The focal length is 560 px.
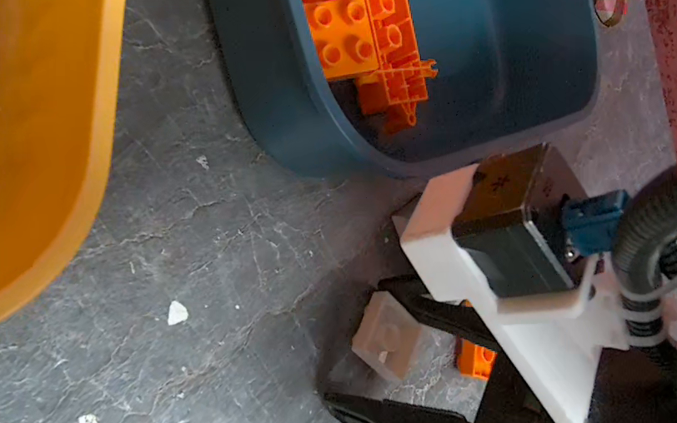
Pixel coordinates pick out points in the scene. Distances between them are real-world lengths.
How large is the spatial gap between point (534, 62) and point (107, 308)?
30.3cm

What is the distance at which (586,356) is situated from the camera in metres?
0.19

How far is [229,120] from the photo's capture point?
0.24 metres

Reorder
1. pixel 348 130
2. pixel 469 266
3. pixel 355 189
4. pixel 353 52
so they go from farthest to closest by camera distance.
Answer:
pixel 355 189, pixel 353 52, pixel 348 130, pixel 469 266

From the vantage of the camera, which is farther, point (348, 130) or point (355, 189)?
point (355, 189)

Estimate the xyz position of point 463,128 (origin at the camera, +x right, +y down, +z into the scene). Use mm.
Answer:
(77, -48, 354)

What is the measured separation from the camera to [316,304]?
265 mm

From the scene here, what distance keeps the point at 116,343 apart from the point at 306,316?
89 millimetres

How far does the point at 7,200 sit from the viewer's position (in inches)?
6.50

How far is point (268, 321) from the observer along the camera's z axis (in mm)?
246

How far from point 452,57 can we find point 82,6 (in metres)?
0.25

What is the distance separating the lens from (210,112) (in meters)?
0.24

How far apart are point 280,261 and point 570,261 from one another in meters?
0.14

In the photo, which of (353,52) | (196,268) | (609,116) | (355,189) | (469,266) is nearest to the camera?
(469,266)

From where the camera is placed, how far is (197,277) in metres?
0.23

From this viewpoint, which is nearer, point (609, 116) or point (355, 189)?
point (355, 189)

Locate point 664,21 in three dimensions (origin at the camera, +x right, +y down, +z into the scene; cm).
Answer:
(37.5, -20.5, 67.1)

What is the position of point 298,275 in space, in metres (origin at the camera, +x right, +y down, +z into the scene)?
(-0.020, 0.028, 0.260)

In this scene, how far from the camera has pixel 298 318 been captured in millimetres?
257

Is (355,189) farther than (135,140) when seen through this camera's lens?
Yes

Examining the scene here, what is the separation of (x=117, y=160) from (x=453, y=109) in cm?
21.3

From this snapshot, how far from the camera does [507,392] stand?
8.12 inches

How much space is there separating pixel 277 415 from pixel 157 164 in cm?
11.3
